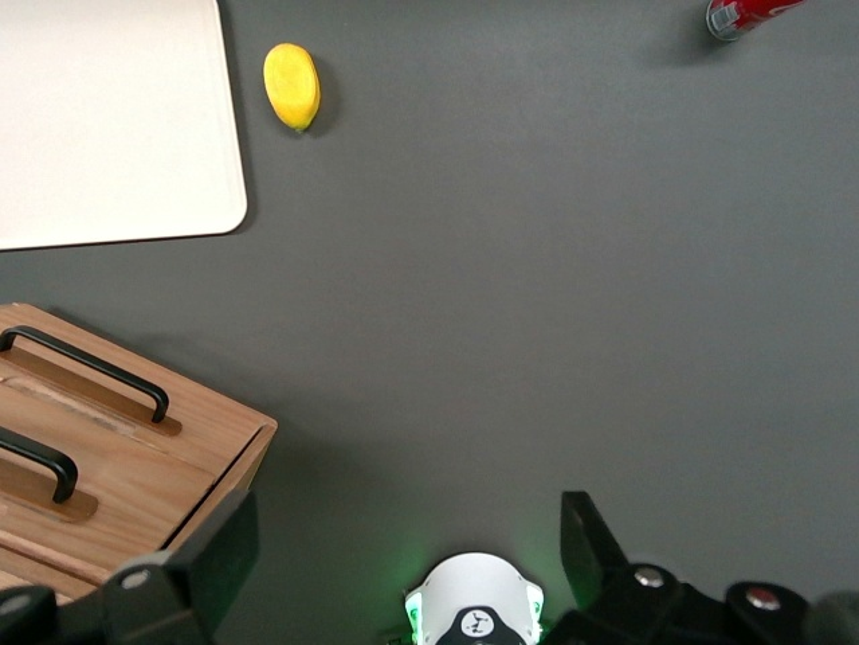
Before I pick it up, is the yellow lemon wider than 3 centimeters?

yes

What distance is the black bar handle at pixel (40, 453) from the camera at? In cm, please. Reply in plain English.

It's roughly 37.4 centimeters from the lens.

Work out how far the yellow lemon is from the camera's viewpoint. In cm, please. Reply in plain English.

53.1 centimeters or so.

